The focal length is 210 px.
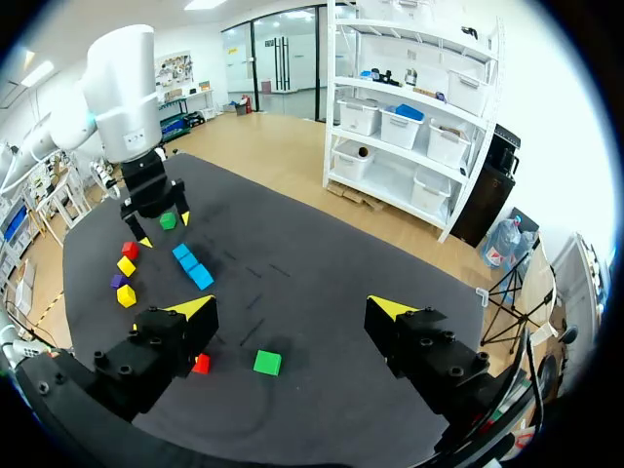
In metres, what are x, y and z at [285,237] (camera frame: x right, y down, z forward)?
(-0.028, 0.021, 0.426)

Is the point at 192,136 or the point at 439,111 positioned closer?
the point at 439,111

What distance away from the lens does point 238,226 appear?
1.475ft

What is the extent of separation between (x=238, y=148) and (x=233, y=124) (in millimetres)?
1168

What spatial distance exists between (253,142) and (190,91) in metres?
2.169

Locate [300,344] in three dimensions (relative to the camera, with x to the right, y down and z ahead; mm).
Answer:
(3, 174, 271)

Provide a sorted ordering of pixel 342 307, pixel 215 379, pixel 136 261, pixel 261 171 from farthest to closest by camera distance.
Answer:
pixel 261 171 > pixel 136 261 > pixel 342 307 > pixel 215 379

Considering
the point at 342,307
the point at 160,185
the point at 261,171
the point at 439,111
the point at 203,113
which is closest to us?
the point at 160,185

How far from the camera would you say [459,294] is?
0.999 ft

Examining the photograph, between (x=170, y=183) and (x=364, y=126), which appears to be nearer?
(x=170, y=183)

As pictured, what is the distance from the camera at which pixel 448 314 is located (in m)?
0.281

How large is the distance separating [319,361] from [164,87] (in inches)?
168.87

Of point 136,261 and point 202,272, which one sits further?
point 136,261

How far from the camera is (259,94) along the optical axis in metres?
3.380

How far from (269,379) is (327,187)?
168.1 cm

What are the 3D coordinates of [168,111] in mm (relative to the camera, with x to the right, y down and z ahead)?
(-2474, -2192, 2867)

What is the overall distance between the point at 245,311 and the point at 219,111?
4637 millimetres

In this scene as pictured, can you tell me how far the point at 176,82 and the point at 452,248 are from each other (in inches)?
184.06

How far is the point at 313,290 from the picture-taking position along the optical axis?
1.115 ft

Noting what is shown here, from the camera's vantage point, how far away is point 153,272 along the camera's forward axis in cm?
35.3

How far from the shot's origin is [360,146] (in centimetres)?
148.5

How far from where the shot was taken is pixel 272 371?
0.710ft

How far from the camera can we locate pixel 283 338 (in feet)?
0.911
